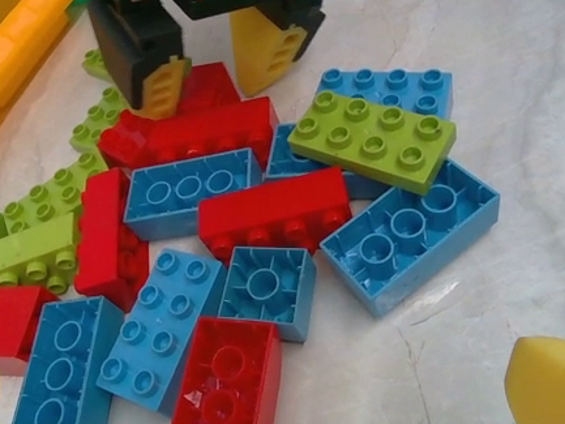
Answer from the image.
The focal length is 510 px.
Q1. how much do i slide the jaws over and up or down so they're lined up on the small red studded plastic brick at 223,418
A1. 0.9 cm left / 8.4 cm down

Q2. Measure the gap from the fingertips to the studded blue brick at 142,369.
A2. ~11.9 cm

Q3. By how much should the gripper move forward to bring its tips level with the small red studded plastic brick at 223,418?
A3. ~5.5 cm

